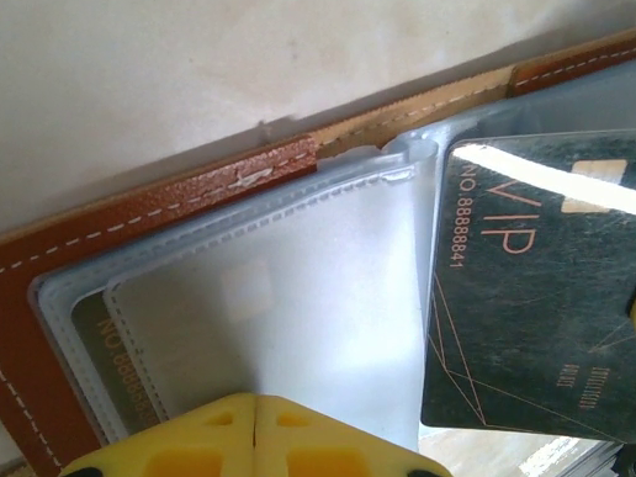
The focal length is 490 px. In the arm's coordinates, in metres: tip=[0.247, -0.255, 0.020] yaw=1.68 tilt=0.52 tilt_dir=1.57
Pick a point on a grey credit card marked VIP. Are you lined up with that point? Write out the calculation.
Grey credit card marked VIP: at (93, 323)
Where the gripper would land: (237, 393)
Offset right in the image ≈ -0.026 m
Offset up in the image ≈ 0.031 m
Image right, in the arm's axes = (cos(yaw), sin(yaw)) = (cos(1.68), sin(1.68)) = (-0.109, 0.994)
Image up, in the arm's axes = (-sin(yaw), cos(yaw)) = (-0.994, -0.109)
Move = offset right × image right + offset up × image up = -0.026 × (-0.109, 0.994) + 0.031 × (-0.994, -0.109) = (-0.028, -0.029) m
Goal = tip + move = (0.247, -0.255) + (-0.028, -0.029) = (0.219, -0.284) m
Distance to move = √((-0.028)² + (-0.029)²) = 0.040 m
Lined up (within 0.02 m)? 0.040 ≥ 0.02, so no
